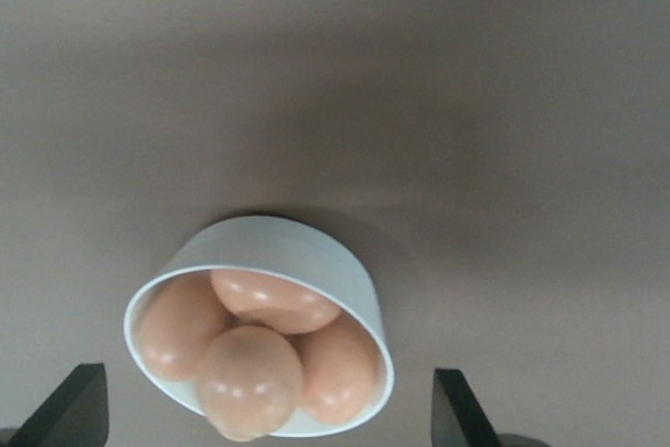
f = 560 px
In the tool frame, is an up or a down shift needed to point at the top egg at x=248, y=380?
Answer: down
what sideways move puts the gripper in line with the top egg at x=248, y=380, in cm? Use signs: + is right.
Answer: -1.2
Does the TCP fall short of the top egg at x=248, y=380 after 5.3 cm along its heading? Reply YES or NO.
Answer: NO
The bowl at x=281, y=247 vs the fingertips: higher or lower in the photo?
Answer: higher
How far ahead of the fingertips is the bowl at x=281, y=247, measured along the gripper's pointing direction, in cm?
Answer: 6.2
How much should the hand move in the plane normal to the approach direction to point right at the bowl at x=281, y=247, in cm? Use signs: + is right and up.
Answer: -0.1, 2.5
